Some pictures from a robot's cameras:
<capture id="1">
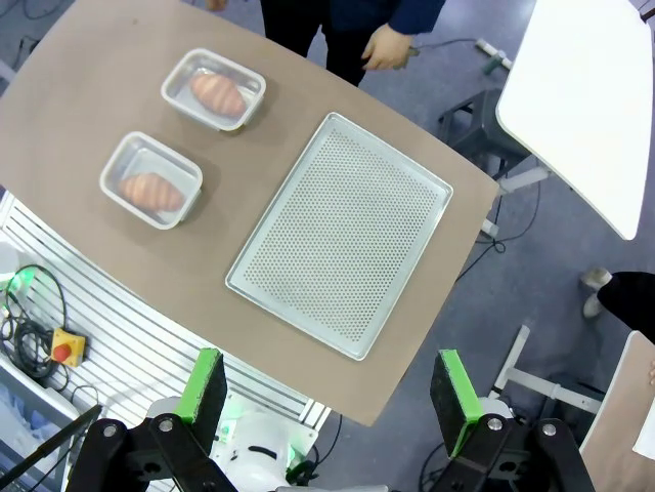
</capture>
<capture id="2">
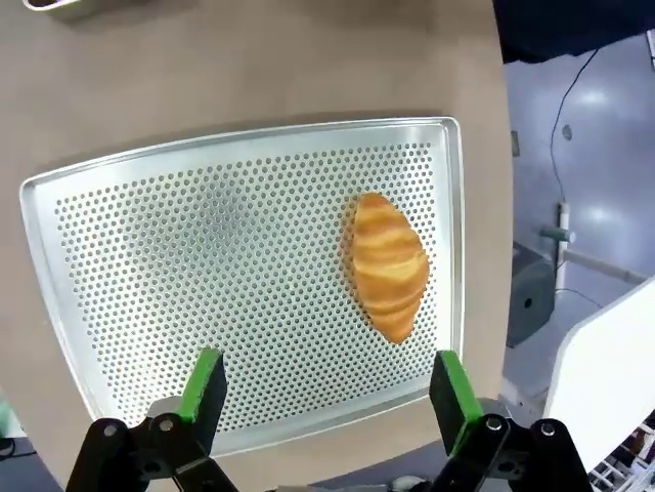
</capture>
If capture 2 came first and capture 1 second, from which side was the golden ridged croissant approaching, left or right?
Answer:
right
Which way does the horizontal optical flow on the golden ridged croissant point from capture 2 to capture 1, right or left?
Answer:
left
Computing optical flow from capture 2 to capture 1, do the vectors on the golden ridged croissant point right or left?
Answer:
left
